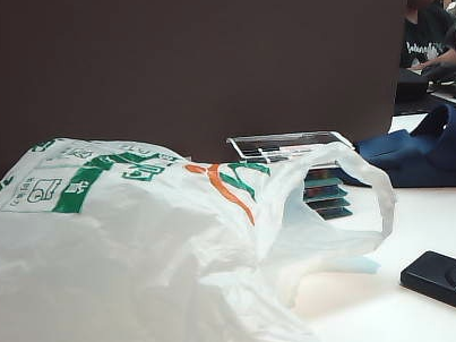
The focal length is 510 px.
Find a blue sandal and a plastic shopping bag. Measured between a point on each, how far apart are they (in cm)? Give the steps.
Blue sandal: at (455, 146), depth ~ 81.5 cm
Plastic shopping bag: at (115, 284), depth ~ 35.1 cm
Gap in the image plane ~ 42.3 cm
Depth gap = 81.5 - 35.1 = 46.4 cm
Straight-line distance = sqrt(gap in the image plane**2 + depth gap**2) = sqrt(42.3**2 + 46.4**2) = 62.8 cm
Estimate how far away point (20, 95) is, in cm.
67.4
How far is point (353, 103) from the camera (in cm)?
92.8
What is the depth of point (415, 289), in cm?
56.2
